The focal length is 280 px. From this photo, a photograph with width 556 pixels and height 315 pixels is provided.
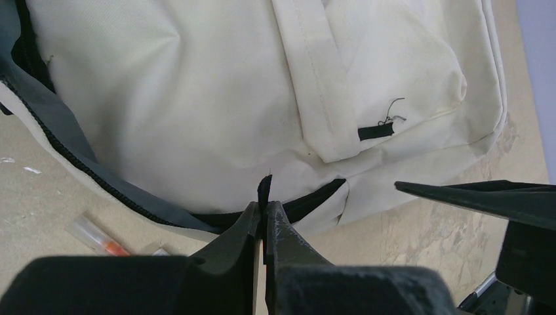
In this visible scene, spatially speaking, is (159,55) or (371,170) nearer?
(159,55)

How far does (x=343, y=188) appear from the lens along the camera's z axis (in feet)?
0.74

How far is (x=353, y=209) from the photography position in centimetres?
24.0

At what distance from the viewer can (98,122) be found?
174 millimetres

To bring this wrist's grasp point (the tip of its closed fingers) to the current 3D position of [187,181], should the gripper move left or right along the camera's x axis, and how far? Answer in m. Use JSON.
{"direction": "left", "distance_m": 0.058}

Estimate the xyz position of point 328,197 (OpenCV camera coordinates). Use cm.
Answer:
(3.6, 2.8, 21.8)

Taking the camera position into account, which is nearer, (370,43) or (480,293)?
(370,43)

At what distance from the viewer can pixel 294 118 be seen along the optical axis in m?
0.22

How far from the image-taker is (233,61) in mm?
199

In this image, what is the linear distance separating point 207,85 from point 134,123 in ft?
0.17

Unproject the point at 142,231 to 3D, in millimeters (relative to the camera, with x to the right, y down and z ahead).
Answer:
(-115, 59, 231)

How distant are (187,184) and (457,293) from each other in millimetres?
429

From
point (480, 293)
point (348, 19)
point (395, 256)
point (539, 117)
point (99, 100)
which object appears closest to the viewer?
point (99, 100)

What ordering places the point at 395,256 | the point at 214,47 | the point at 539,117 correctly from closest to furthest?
the point at 214,47 < the point at 395,256 < the point at 539,117

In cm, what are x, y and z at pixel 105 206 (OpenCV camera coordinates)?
(-13.9, 3.6, 21.9)

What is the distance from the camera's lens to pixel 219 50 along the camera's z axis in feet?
0.65

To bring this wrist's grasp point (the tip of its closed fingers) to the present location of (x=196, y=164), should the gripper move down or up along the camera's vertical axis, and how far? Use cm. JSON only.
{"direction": "up", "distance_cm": 2.2}

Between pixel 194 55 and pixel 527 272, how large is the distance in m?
0.24

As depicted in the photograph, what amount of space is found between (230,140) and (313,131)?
6.2cm

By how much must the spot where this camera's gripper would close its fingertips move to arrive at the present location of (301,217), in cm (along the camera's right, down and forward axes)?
(2.2, 1.7, 5.9)

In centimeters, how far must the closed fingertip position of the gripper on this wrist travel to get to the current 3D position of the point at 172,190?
8.3

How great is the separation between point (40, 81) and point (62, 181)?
0.08 metres

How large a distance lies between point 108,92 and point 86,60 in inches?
0.83

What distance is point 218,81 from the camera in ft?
0.65

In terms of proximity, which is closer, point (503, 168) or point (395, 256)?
point (395, 256)

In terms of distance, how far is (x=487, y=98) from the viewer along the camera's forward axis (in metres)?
0.27

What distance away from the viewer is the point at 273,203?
5.41 inches
